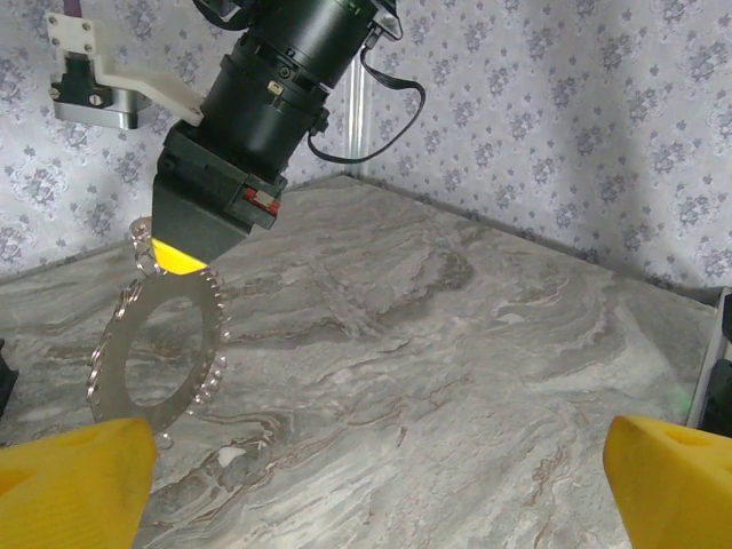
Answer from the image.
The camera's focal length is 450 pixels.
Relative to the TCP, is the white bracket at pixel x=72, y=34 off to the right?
No.
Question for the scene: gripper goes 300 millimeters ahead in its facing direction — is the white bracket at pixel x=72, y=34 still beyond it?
No.
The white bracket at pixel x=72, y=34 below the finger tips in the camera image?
No.
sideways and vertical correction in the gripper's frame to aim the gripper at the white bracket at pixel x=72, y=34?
Left: 142 millimeters, up: 84 millimeters.
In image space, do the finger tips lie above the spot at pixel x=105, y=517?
Yes.
